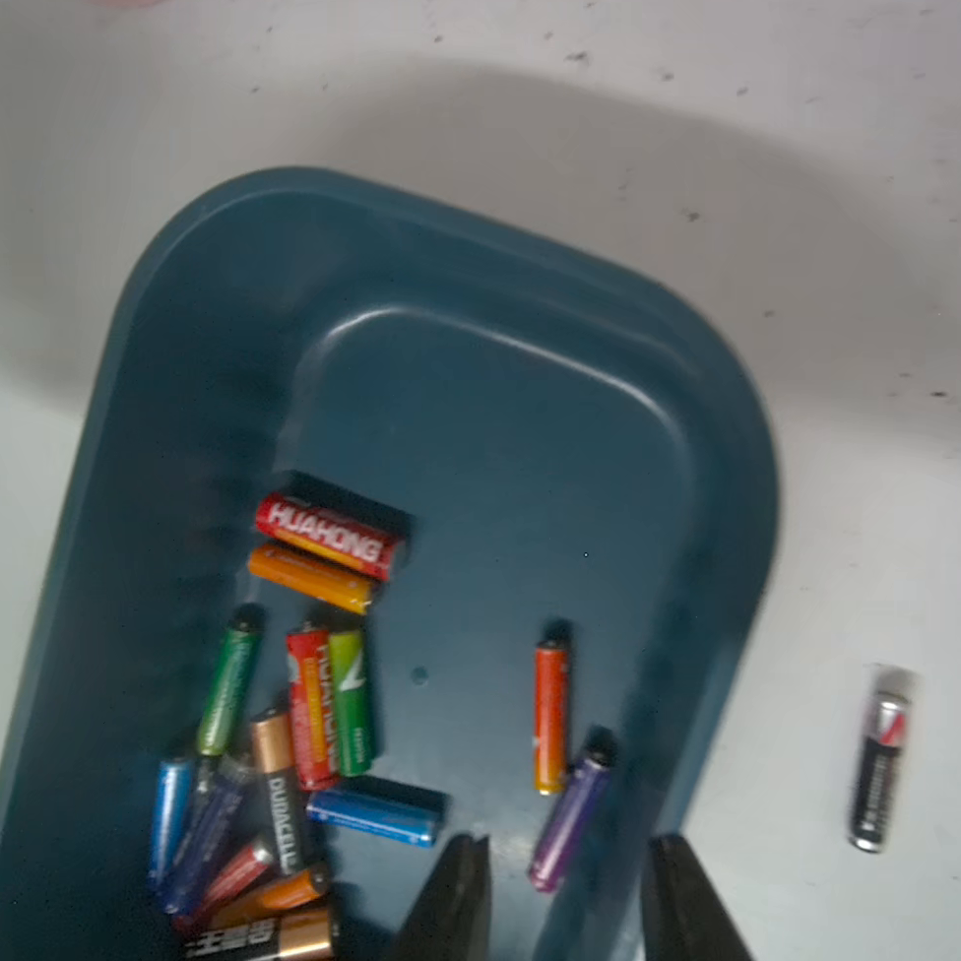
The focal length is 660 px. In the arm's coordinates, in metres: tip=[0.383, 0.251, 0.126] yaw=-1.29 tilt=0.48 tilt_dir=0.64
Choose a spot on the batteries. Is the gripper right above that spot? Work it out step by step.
Batteries: at (312, 715)
Where the gripper would land: (615, 663)
Gap right in the picture ≈ -0.096 m
Gap up in the picture ≈ -0.018 m
Picture right, in the arm's axes = (cos(yaw), sin(yaw)) = (cos(-1.29), sin(-1.29)) = (0.277, -0.961)
Picture up, in the arm's axes = (-sin(yaw), cos(yaw)) = (0.961, 0.277)
Move = gap right × picture right + gap up × picture up = -0.096 × (0.277, -0.961) + (-0.018) × (0.961, 0.277) = (-0.044, 0.087) m
New position = tip + move = (0.383, 0.251) + (-0.044, 0.087) = (0.339, 0.338) m
Length of the move = √((-0.044)² + 0.087²) = 0.097 m
Lined up (within 0.02 m)? 0.097 ≥ 0.02, so no
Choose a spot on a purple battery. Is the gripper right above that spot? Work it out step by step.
Purple battery: at (569, 808)
Where the gripper would land: (615, 663)
Gap right in the picture ≈ -0.013 m
Gap up in the picture ≈ -0.042 m
Picture right, in the arm's axes = (cos(yaw), sin(yaw)) = (cos(-1.29), sin(-1.29)) = (0.277, -0.961)
Picture up, in the arm's axes = (-sin(yaw), cos(yaw)) = (0.961, 0.277)
Move = gap right × picture right + gap up × picture up = -0.013 × (0.277, -0.961) + (-0.042) × (0.961, 0.277) = (-0.044, 0.001) m
New position = tip + move = (0.383, 0.251) + (-0.044, 0.001) = (0.339, 0.252) m
Length of the move = √((-0.044)² + 0.001²) = 0.044 m
Lined up (within 0.02 m)? 0.044 ≥ 0.02, so no
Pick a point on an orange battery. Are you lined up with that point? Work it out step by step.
Orange battery: at (550, 715)
Where the gripper would land: (615, 663)
Gap right in the picture ≈ -0.019 m
Gap up in the picture ≈ -0.014 m
Picture right, in the arm's axes = (cos(yaw), sin(yaw)) = (cos(-1.29), sin(-1.29)) = (0.277, -0.961)
Picture up, in the arm's axes = (-sin(yaw), cos(yaw)) = (0.961, 0.277)
Move = gap right × picture right + gap up × picture up = -0.019 × (0.277, -0.961) + (-0.014) × (0.961, 0.277) = (-0.019, 0.014) m
New position = tip + move = (0.383, 0.251) + (-0.019, 0.014) = (0.364, 0.265) m
Length of the move = √((-0.019)² + 0.014²) = 0.024 m
Lined up (within 0.02 m)? 0.024 ≥ 0.02, so no
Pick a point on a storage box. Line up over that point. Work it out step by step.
Storage box: at (522, 389)
Where the gripper would land: (615, 663)
Gap right in the picture ≈ -0.030 m
Gap up in the picture ≈ 0.079 m
Picture right, in the arm's axes = (cos(yaw), sin(yaw)) = (cos(-1.29), sin(-1.29)) = (0.277, -0.961)
Picture up, in the arm's axes = (-sin(yaw), cos(yaw)) = (0.961, 0.277)
Move = gap right × picture right + gap up × picture up = -0.030 × (0.277, -0.961) + 0.079 × (0.961, 0.277) = (0.068, 0.051) m
New position = tip + move = (0.383, 0.251) + (0.068, 0.051) = (0.451, 0.302) m
Length of the move = √(0.068² + 0.051²) = 0.085 m
Lined up before the move (within 0.02 m)? 0.085 ≥ 0.02, so no
